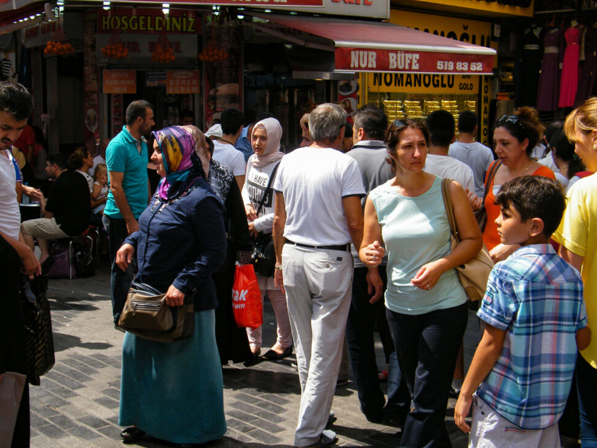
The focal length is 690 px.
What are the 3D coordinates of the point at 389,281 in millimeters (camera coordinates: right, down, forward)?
(496, 313, 3772)

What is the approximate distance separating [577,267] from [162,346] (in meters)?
2.32

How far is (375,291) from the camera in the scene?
4287 millimetres

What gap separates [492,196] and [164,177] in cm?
219

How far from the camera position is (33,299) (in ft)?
11.4

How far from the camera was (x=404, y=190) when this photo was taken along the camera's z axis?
3.75 metres

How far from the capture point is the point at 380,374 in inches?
214

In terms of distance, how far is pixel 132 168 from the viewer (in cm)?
639

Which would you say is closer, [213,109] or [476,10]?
[213,109]

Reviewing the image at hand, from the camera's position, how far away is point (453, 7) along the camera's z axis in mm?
12208

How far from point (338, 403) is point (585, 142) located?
249cm

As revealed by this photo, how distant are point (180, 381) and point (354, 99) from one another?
774 centimetres

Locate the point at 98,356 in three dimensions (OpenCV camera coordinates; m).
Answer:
(-1.69, 1.12, 5.86)

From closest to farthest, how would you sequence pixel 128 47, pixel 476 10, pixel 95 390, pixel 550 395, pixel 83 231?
pixel 550 395 → pixel 95 390 → pixel 83 231 → pixel 128 47 → pixel 476 10

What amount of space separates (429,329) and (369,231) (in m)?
0.66

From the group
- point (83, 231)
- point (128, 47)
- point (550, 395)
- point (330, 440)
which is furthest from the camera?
point (128, 47)

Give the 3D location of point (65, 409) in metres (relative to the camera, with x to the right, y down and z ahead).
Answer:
(-1.58, 1.25, 4.72)

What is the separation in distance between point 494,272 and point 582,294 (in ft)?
1.16

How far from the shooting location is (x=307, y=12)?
10841 millimetres

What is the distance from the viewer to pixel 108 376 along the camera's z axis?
5.38m

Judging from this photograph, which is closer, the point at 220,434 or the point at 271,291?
the point at 220,434

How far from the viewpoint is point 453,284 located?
3.62m

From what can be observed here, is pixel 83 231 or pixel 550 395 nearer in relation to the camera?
pixel 550 395
